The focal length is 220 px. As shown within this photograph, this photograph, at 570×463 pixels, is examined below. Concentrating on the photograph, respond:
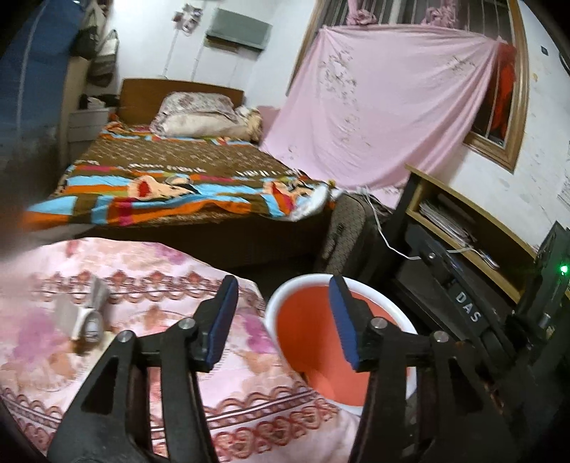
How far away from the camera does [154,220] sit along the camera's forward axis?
523mm

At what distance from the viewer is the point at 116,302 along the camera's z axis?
172 mm

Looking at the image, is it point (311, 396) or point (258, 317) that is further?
point (258, 317)

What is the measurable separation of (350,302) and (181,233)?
579 mm

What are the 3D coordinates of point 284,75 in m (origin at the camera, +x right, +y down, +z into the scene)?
(0.027, -1.394, 1.669)

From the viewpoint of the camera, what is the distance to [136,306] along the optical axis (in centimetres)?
18.1

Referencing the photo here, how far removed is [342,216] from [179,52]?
7.752ft

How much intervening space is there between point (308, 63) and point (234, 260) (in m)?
1.607

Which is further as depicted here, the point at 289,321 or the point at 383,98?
the point at 383,98

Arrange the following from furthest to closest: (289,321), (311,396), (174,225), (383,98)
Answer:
(383,98), (174,225), (289,321), (311,396)

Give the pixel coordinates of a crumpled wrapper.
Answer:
(86,313)

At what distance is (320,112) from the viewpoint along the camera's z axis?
1.352m

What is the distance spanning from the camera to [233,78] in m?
2.069

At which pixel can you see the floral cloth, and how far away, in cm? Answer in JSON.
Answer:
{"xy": [150, 310], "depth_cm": 18.6}

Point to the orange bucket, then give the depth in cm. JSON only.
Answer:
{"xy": [303, 317], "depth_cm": 39.2}

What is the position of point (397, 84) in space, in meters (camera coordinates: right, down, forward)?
(0.630, -0.771, 0.873)

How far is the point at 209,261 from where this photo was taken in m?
0.685

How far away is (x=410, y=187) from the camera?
2.010ft

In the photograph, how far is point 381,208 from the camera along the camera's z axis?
82.4 centimetres

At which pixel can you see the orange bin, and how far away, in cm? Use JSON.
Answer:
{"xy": [285, 297], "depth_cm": 32.9}

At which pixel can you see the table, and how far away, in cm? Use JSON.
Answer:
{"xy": [160, 271], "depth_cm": 23.4}

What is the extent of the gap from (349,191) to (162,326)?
0.844m
